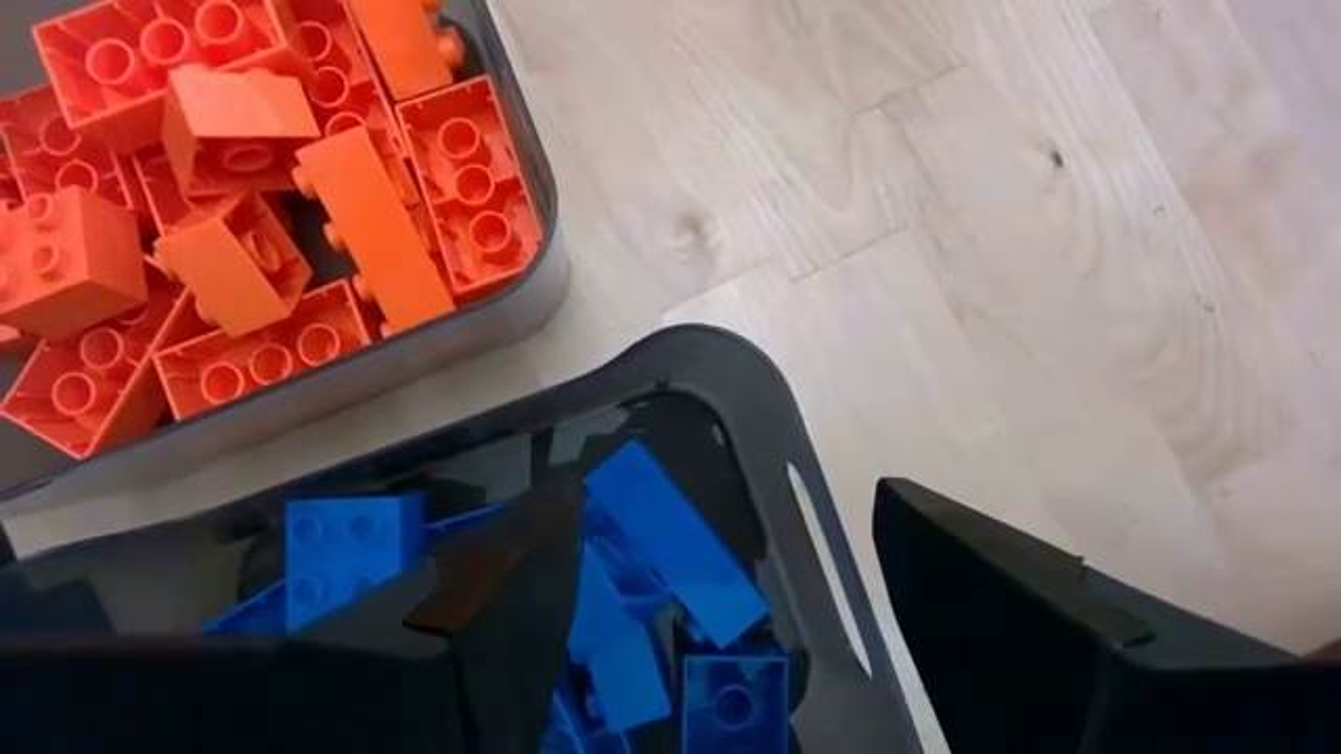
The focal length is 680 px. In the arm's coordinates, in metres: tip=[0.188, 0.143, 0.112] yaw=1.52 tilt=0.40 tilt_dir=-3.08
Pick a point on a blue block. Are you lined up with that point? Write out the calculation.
Blue block: at (631, 489)
Spot straight below the gripper: (723, 449)
Gap right in the image ≈ -0.029 m
Gap up in the image ≈ -0.009 m
Image right, in the arm's axes = (cos(yaw), sin(yaw)) = (cos(1.52), sin(1.52)) = (0.051, 0.999)
Image up, in the arm's axes = (-sin(yaw), cos(yaw)) = (-0.999, 0.051)
Move = gap right × image right + gap up × image up = -0.029 × (0.051, 0.999) + (-0.009) × (-0.999, 0.051) = (0.008, -0.029) m
New position = tip + move = (0.188, 0.143) + (0.008, -0.029) = (0.196, 0.114) m
Distance to move = √(0.008² + (-0.029)²) = 0.030 m
Lined up (within 0.02 m)? 0.030 ≥ 0.02, so no
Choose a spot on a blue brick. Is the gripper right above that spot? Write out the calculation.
Blue brick: at (625, 702)
Spot straight below the gripper: (723, 449)
Gap right in the image ≈ -0.029 m
Gap up in the image ≈ -0.072 m
Image right, in the arm's axes = (cos(yaw), sin(yaw)) = (cos(1.52), sin(1.52)) = (0.051, 0.999)
Image up, in the arm's axes = (-sin(yaw), cos(yaw)) = (-0.999, 0.051)
Move = gap right × image right + gap up × image up = -0.029 × (0.051, 0.999) + (-0.072) × (-0.999, 0.051) = (0.070, -0.033) m
New position = tip + move = (0.188, 0.143) + (0.070, -0.033) = (0.258, 0.110) m
Distance to move = √(0.070² + (-0.033)²) = 0.077 m
Lined up (within 0.02 m)? 0.077 ≥ 0.02, so no
